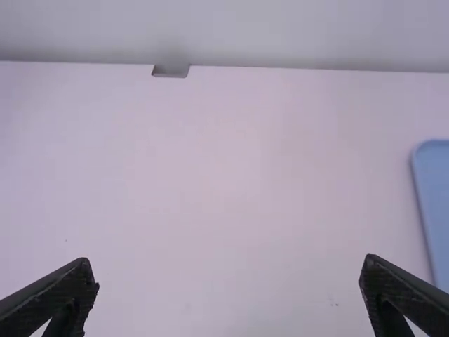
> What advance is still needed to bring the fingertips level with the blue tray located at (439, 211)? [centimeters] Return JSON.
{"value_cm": 18.7}
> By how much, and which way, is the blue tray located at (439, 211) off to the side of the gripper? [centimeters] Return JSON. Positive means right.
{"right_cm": 23.9}
